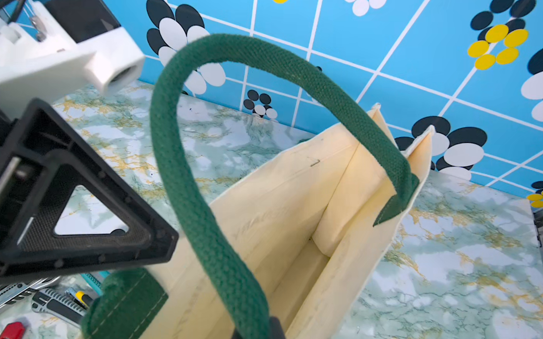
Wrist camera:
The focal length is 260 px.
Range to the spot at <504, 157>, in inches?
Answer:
18.8
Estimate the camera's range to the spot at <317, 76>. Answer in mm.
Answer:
135
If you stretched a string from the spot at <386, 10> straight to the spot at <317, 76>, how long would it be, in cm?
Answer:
30.3
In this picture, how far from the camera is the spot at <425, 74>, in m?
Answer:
0.411
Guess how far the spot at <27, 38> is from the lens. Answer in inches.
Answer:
5.3
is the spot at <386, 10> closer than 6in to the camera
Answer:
No
